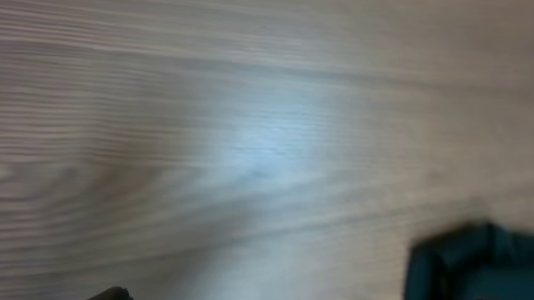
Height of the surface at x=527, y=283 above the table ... 0.053 m
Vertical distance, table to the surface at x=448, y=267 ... 0.030 m
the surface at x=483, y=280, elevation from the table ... 0.047 m
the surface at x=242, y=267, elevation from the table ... 0.000 m
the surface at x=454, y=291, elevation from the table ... 0.035 m
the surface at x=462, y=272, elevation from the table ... 0.034 m
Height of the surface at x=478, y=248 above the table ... 0.032 m
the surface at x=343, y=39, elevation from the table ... 0.000 m
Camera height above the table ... 0.304 m
